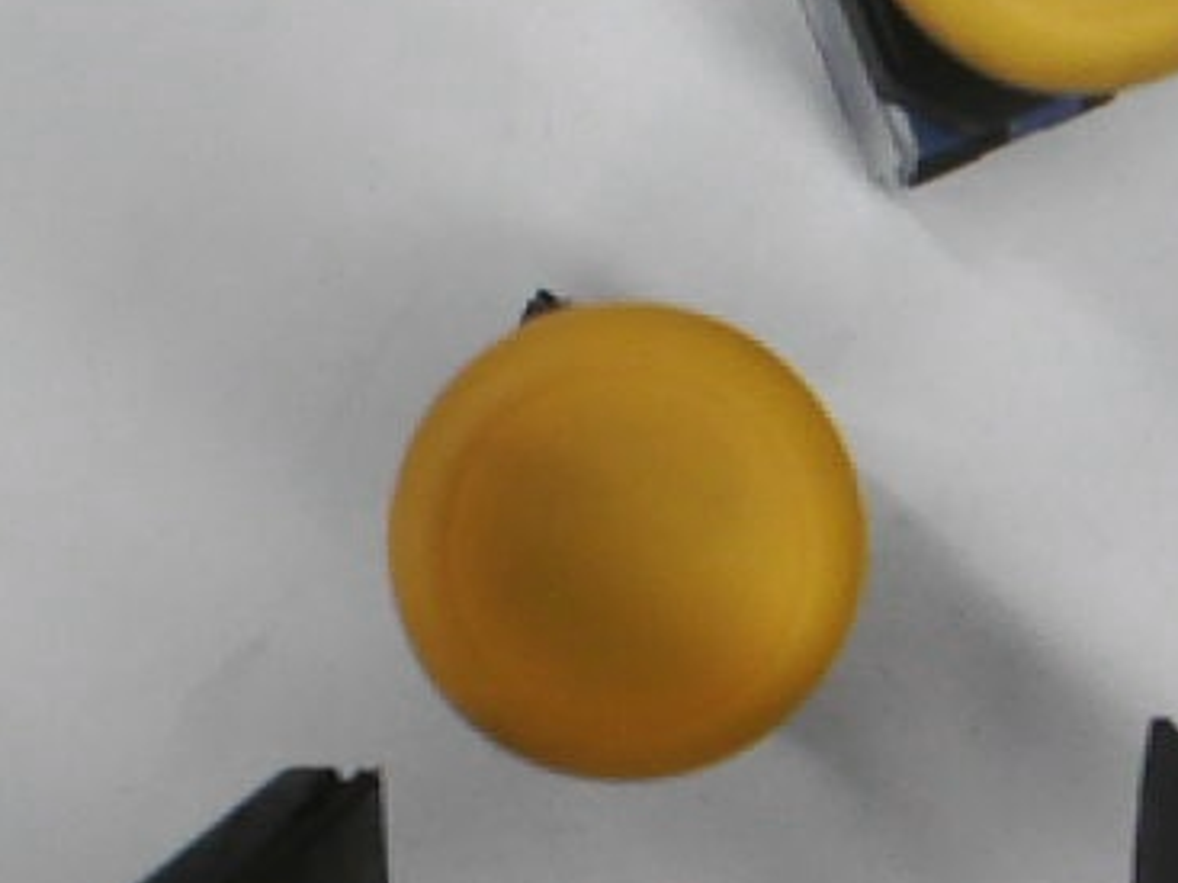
In this image, the depth of the yellow button at 630,524 is roughly 12.5 centimeters.
In reality, the yellow button at 630,524 is 3.8 centimeters wide.
